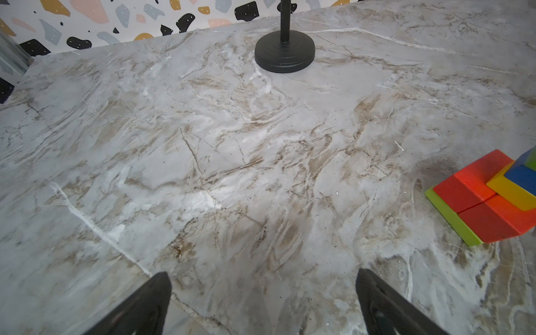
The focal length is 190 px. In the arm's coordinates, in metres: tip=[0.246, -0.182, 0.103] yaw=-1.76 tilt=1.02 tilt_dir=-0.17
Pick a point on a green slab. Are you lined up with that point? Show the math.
Green slab: pixel (468, 235)
Going straight down, the gripper lands at: (266, 293)
Offset right in the picture ≈ 0.197 m
Offset up in the picture ≈ 0.042 m
Picture right, in the arm's axes = (cos(yaw), sin(yaw)) = (cos(-1.76), sin(-1.76)) = (-0.188, -0.982)
Picture up, in the arm's axes = (-sin(yaw), cos(yaw)) = (0.982, -0.188)
Move = offset right · picture right + offset up · picture up = 0.197 · (-0.188, -0.982) + 0.042 · (0.982, -0.188) = (0.004, -0.201) m
Target = tip + move = (0.246, -0.182) + (0.004, -0.201) = (0.250, -0.383) m
Length of the move = √(0.004² + (-0.201)²) = 0.201 m
Lined up (within 0.02 m)? 0.201 ≥ 0.02, so no
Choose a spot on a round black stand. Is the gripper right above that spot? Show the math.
Round black stand: pixel (285, 48)
Going straight down, the gripper lands at: (266, 293)
Offset right in the picture ≈ 0.041 m
Offset up in the picture ≈ 0.360 m
Picture right, in the arm's axes = (cos(yaw), sin(yaw)) = (cos(-1.76), sin(-1.76)) = (-0.188, -0.982)
Picture up, in the arm's axes = (-sin(yaw), cos(yaw)) = (0.982, -0.188)
Move = offset right · picture right + offset up · picture up = 0.041 · (-0.188, -0.982) + 0.360 · (0.982, -0.188) = (0.346, -0.108) m
Target = tip + move = (0.246, -0.182) + (0.346, -0.108) = (0.592, -0.290) m
Length of the move = √(0.346² + (-0.108)²) = 0.362 m
Lined up (within 0.02 m)? 0.362 ≥ 0.02, so no
